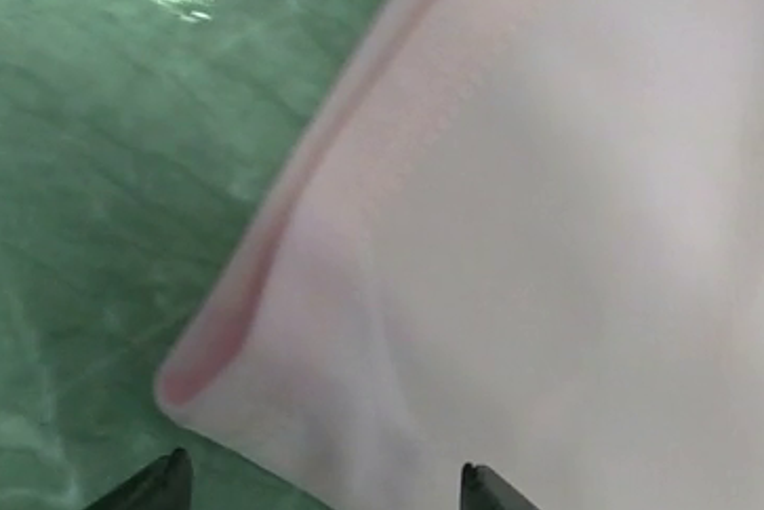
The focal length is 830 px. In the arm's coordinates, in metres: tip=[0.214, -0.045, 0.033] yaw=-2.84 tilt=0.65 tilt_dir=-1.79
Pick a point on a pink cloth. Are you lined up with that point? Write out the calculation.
Pink cloth: at (647, 226)
Where the gripper would land if it went straight down: (285, 426)
Error right in the image ≈ 0.083 m
Error up in the image ≈ 0.039 m
Image right, in the arm's axes = (cos(yaw), sin(yaw)) = (cos(-2.84), sin(-2.84)) = (-0.955, -0.297)
Image up, in the arm's axes = (-sin(yaw), cos(yaw)) = (0.297, -0.955)
Move = error right × image right + error up × image up = 0.083 × (-0.955, -0.297) + 0.039 × (0.297, -0.955) = (-0.068, -0.062) m
Goal = tip + move = (0.214, -0.045) + (-0.068, -0.062) = (0.146, -0.107) m
Distance to move = √((-0.068)² + (-0.062)²) = 0.092 m
Lined up (within 0.02 m)? 0.092 ≥ 0.02, so no
